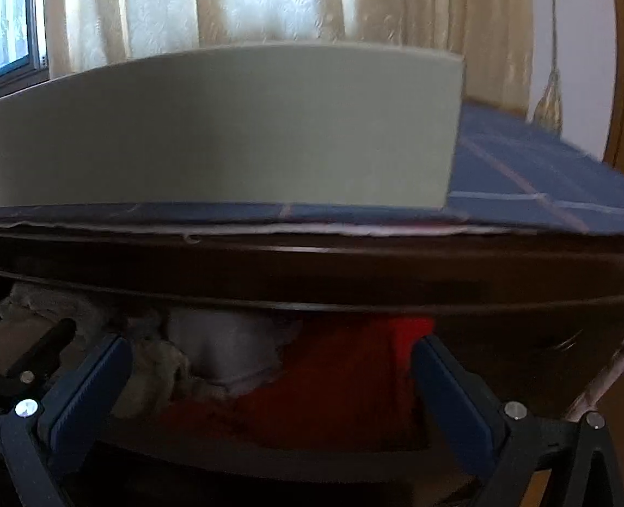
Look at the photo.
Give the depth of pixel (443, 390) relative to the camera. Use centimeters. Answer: It's roughly 8.9 centimeters from the lens.
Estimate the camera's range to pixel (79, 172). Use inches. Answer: Close to 6.6 inches.
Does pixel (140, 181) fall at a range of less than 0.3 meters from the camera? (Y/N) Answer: Y.
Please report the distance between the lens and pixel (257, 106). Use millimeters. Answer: About 148 millimeters.
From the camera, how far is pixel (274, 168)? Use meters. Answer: Around 0.170 meters.
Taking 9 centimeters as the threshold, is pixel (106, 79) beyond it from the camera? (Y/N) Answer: Y.
